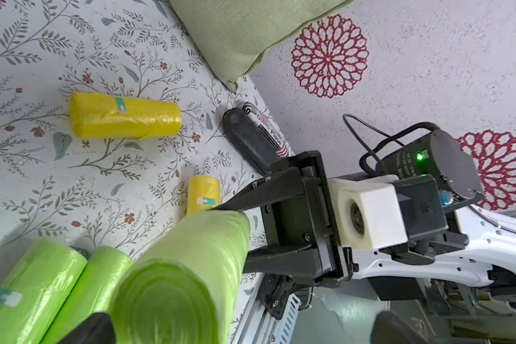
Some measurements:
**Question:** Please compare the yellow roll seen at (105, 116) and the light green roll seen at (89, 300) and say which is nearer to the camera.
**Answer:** the light green roll

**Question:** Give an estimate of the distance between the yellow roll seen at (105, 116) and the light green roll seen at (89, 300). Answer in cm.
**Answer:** approximately 18.7 centimetres

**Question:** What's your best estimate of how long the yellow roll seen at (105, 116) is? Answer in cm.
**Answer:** approximately 13.6 centimetres

